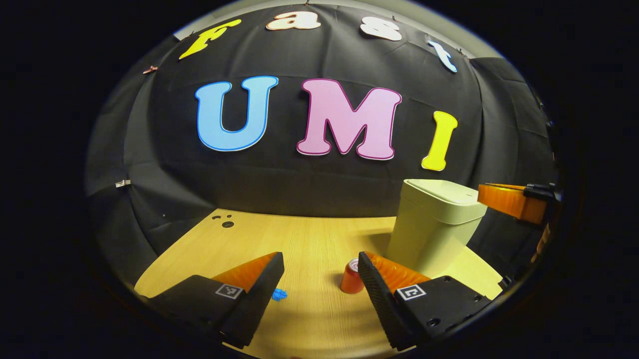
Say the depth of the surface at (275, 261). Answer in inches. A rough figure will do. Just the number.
5
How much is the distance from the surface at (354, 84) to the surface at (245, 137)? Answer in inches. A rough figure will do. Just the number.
18
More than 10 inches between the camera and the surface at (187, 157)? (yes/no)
yes
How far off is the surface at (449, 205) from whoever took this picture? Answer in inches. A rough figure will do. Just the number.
9
